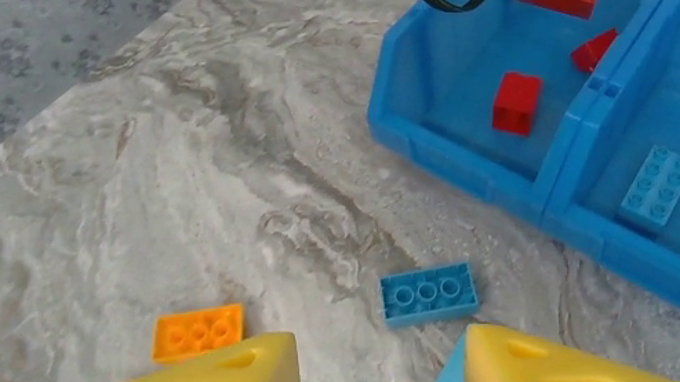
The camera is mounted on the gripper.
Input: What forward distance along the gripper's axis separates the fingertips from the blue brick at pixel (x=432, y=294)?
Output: 9.0 in
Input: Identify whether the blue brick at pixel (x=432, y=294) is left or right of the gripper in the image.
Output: Right
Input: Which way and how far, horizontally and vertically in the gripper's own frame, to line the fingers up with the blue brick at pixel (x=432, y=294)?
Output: 1.6 in right / 7.1 in down
